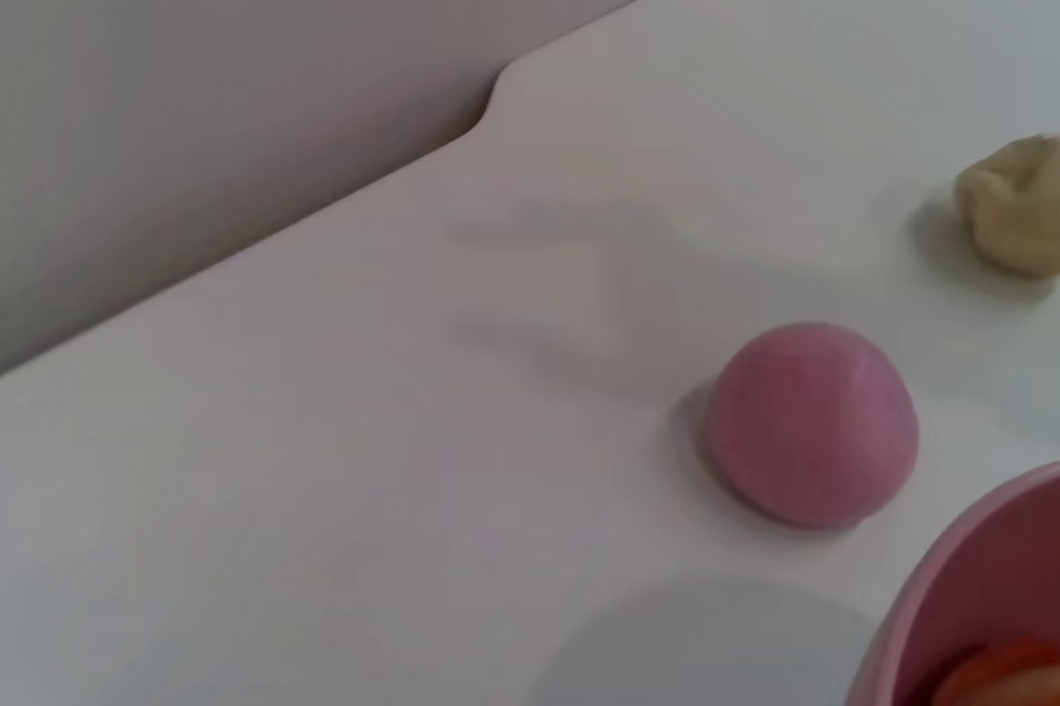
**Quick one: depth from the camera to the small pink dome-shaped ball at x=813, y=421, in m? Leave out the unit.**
0.331

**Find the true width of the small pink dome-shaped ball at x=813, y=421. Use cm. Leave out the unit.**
6.2

